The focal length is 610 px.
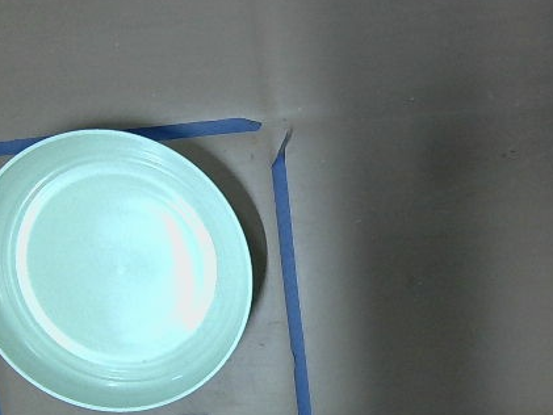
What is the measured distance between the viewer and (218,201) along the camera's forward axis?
1.370 feet

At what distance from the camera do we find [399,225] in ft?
1.380

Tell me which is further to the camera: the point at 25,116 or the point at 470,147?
the point at 25,116

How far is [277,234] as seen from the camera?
431mm

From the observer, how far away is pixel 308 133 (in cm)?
41.9

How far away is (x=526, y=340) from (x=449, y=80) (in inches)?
7.59

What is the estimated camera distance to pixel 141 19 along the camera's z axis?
1.383 feet

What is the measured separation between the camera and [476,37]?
398 millimetres

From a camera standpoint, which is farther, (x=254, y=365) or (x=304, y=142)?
(x=254, y=365)

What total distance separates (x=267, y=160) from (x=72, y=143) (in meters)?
0.129

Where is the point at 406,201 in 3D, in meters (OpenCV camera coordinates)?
(0.090, -0.004, 0.418)

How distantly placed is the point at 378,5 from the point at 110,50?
182 mm

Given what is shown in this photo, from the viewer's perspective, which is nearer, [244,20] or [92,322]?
[244,20]

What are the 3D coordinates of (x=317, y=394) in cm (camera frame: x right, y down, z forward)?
(3.0, 13.9, 44.6)

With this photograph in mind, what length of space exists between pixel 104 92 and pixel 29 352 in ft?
0.632

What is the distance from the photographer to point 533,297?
0.417m

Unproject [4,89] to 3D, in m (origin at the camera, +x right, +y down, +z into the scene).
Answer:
(-0.185, -0.080, 0.439)

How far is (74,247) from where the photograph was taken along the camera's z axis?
44.6 centimetres

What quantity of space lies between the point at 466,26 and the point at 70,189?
0.292m

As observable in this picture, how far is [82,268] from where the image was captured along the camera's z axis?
44.8 centimetres

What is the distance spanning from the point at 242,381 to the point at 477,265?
0.629 feet
